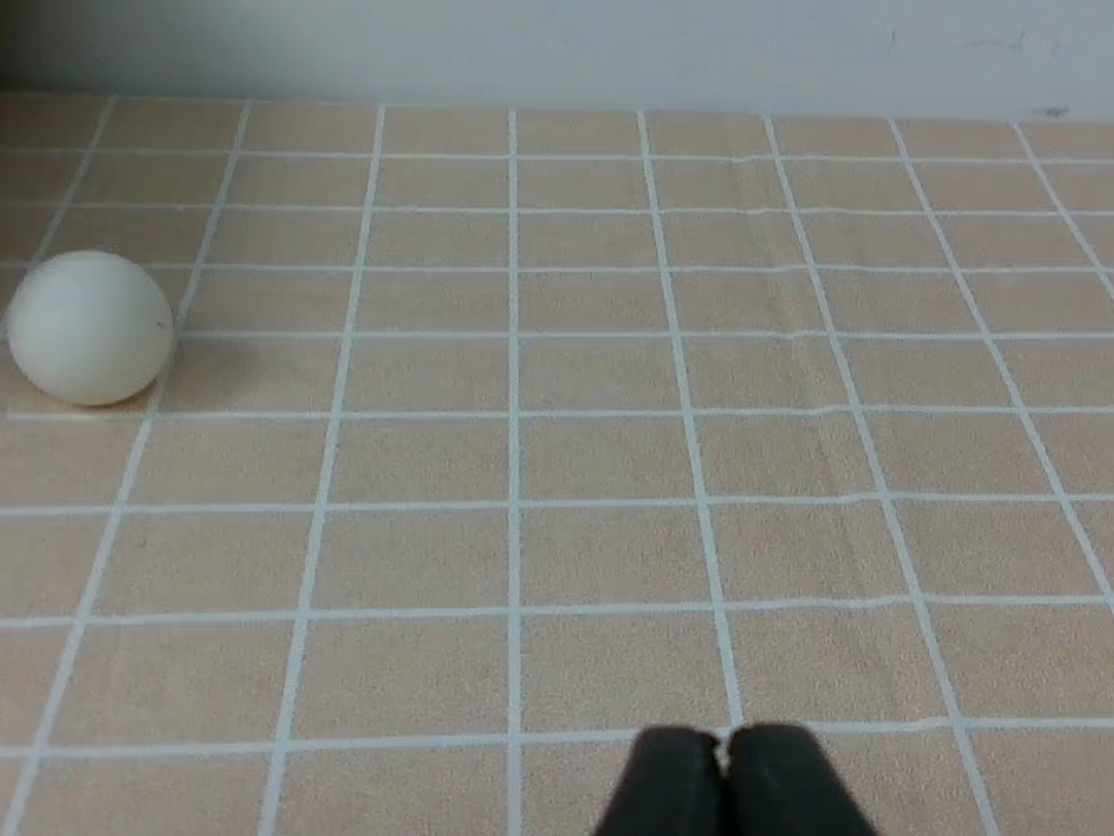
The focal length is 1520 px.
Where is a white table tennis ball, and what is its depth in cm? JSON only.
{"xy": [84, 313], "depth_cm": 39.0}
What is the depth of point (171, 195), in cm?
50.6
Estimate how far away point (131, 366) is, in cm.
40.0
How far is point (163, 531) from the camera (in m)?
0.373
